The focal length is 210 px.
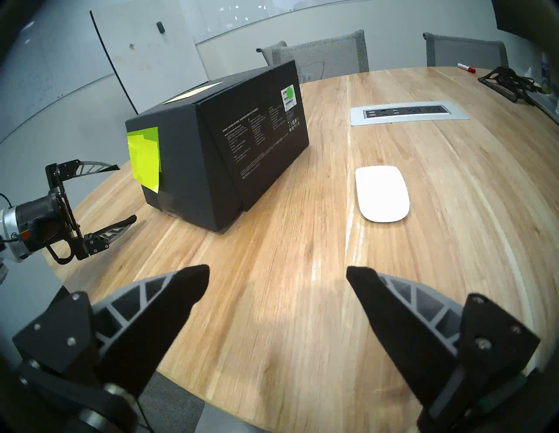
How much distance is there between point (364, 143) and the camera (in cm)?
37.0

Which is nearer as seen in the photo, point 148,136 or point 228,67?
point 148,136

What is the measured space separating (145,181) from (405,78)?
83.3cm

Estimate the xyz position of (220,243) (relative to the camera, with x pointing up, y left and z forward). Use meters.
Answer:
(-0.042, 0.073, 0.274)

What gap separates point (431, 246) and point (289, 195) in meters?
0.19

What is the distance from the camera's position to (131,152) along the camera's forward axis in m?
0.34

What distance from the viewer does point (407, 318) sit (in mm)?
63

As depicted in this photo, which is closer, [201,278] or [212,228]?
[201,278]

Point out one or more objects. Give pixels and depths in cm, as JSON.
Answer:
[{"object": "mouse", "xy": [382, 194], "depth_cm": 25.1}]

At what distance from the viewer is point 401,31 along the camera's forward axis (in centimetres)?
180.7

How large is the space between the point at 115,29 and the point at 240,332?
2466 mm

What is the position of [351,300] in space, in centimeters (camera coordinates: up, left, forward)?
(-7.8, -6.5, 17.7)

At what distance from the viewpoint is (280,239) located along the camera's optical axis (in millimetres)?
251

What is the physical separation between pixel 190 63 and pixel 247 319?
2.95 metres

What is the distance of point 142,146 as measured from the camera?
31.0 cm

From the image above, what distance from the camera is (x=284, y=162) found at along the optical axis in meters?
0.36

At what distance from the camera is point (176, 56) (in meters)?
2.07

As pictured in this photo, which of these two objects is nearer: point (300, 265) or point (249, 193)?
point (300, 265)
